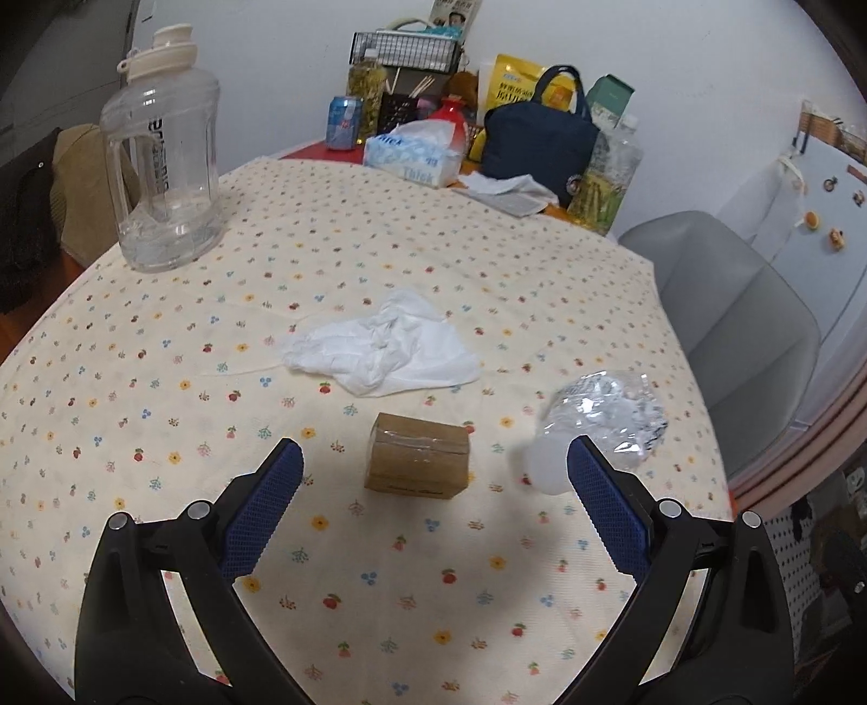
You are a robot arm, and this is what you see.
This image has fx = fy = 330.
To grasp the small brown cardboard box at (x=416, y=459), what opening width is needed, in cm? The small brown cardboard box at (x=416, y=459): about 4.5 cm.
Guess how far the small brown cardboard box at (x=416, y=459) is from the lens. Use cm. 14.3 cm.
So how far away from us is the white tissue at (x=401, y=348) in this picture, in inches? Estimated at 7.9 in.
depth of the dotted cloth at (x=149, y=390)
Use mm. It's roughly 153 mm from the lens.
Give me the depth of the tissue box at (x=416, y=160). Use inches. About 17.3 in.
